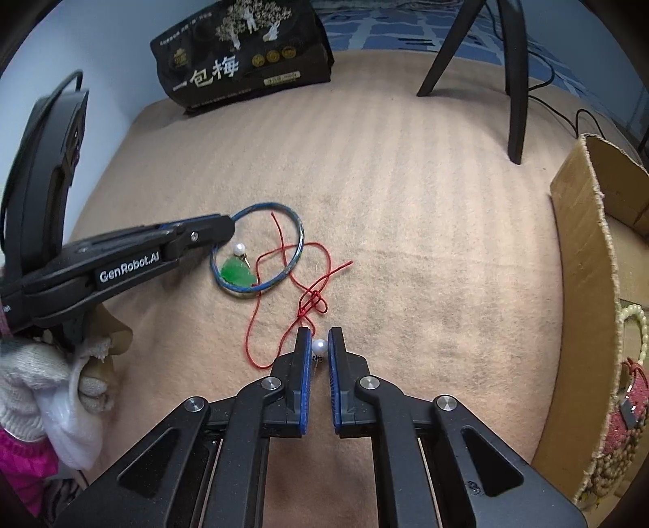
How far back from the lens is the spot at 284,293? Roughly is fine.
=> 0.15 meters.
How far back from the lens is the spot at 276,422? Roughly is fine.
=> 0.06 meters.
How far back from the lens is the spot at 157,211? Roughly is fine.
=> 0.22 meters.
